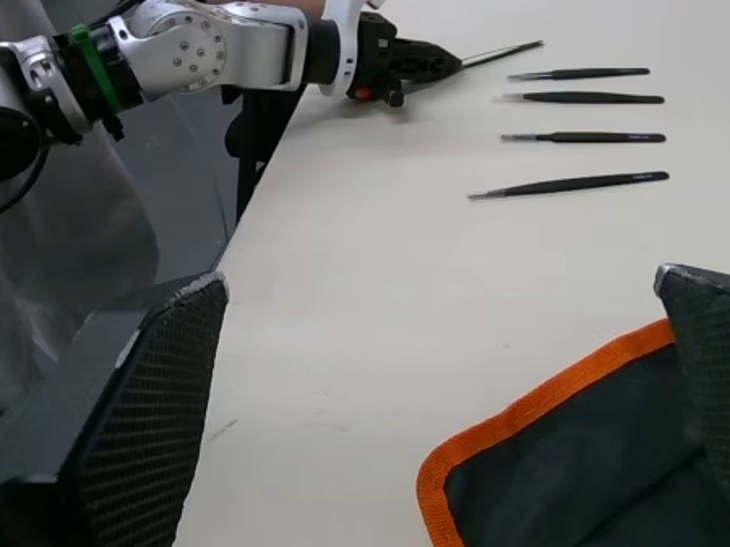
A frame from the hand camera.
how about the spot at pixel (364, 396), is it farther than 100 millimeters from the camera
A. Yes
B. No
A
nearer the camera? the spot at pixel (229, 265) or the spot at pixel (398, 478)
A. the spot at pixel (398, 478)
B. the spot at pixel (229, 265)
A
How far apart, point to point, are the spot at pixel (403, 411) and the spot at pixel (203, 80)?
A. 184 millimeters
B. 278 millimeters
B
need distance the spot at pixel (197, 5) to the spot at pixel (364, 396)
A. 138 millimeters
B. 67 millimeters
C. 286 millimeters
C
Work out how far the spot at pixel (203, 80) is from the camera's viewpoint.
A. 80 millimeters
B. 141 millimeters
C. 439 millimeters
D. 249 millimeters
C
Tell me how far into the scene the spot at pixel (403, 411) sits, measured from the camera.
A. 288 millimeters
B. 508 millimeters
A
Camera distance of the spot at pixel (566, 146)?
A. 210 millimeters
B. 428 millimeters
B
